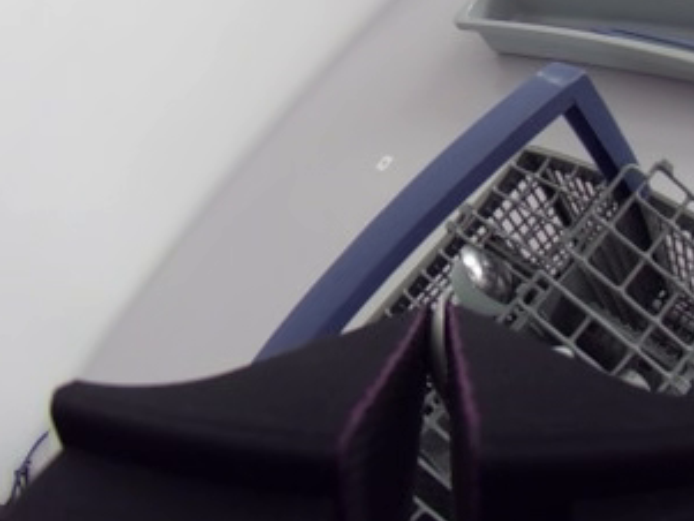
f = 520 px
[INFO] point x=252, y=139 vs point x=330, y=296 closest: Point x=330, y=296.
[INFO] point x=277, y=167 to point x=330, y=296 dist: 54.5 cm.
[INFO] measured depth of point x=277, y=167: 68.4 cm.
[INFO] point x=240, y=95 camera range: 72.2 cm.
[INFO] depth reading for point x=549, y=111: 16.0 cm.
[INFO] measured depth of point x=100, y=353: 75.3 cm.
